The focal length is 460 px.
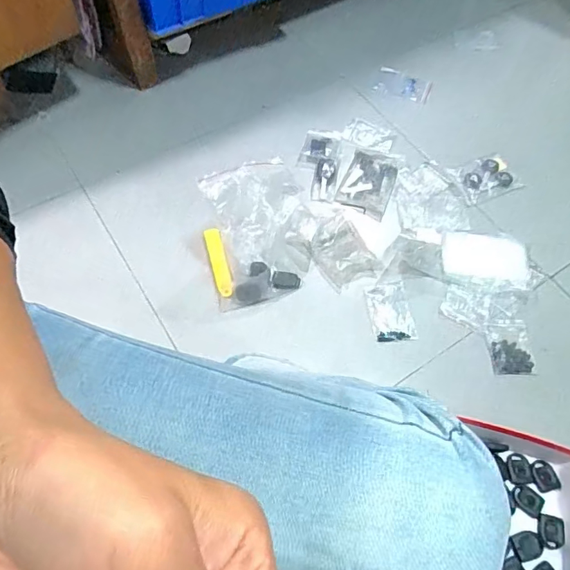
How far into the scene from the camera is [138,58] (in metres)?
0.914

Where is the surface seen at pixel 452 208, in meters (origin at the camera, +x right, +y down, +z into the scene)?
(0.299, -0.137, 0.828)

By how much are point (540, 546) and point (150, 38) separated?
102.8cm

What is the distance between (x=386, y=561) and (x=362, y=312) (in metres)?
0.525

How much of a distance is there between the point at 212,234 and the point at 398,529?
600 millimetres

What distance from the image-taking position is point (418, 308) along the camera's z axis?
2.430 feet

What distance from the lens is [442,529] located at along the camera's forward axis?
223mm

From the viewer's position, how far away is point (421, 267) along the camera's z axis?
2.495 ft

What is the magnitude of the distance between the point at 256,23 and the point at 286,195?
0.443 m

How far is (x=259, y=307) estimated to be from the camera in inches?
28.75

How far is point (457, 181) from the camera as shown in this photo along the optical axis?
86.2 cm

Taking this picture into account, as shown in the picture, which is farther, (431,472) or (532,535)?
(532,535)

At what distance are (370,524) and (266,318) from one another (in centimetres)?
51.0

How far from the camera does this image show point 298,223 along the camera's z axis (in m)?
0.796

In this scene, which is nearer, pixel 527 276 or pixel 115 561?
pixel 115 561

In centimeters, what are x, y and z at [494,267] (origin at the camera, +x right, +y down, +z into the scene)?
(34.7, -2.9, 76.9)

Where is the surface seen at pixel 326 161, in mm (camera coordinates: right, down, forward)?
(76, -226, 851)

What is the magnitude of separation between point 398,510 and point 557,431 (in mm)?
559

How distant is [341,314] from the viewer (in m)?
0.735

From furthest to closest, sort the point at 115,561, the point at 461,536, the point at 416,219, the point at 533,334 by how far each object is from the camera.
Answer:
the point at 416,219
the point at 533,334
the point at 461,536
the point at 115,561

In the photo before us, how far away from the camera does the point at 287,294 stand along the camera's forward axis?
749 mm

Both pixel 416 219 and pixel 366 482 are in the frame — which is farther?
pixel 416 219

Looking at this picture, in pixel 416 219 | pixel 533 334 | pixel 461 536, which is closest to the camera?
pixel 461 536
